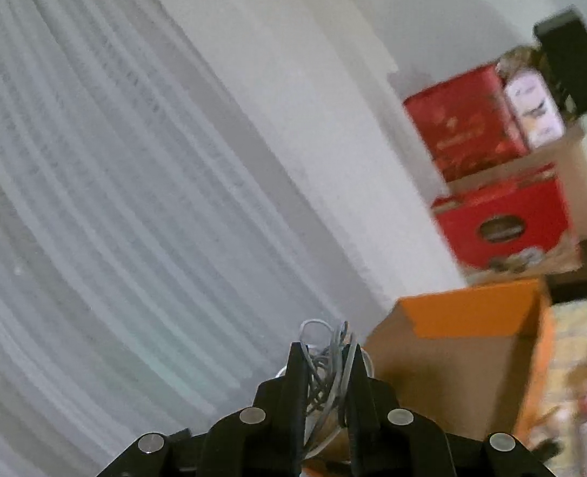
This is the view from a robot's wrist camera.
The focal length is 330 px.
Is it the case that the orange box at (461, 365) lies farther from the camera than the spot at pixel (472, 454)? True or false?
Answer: True.
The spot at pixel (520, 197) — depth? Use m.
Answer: Looks like 0.558 m.
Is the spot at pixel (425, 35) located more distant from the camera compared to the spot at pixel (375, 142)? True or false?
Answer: True.
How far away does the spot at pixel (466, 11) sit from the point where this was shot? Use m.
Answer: Looks like 0.736 m.
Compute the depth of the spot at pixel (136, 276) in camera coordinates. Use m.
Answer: Close to 0.459 m.
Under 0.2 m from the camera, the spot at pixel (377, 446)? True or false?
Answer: True.
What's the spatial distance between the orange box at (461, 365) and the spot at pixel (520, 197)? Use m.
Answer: Around 0.381 m.
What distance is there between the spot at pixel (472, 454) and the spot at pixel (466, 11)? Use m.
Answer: Straight line: 1.116 m.
